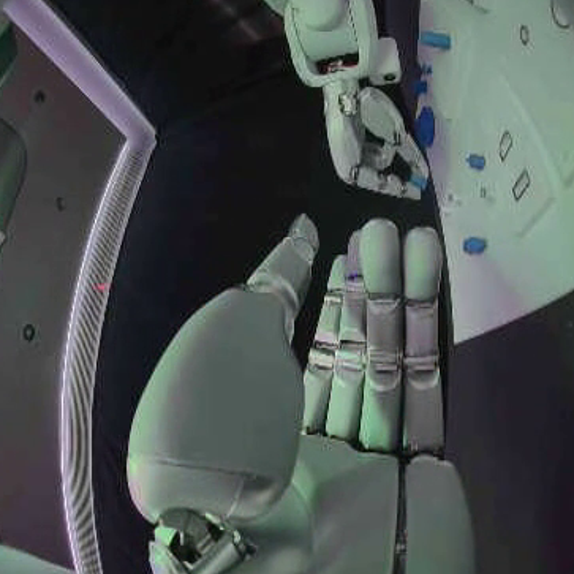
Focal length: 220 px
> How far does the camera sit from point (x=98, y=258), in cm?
107.4 centimeters.
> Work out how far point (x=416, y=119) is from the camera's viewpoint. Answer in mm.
Looks like 308 millimeters.
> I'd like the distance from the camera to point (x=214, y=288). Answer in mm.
Roughly 763 millimeters.
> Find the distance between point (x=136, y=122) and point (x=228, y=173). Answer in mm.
I'd say 1056 millimeters.
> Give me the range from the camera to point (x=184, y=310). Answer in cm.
Roughly 80.7 centimeters from the viewpoint.
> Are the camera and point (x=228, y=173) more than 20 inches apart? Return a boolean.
True
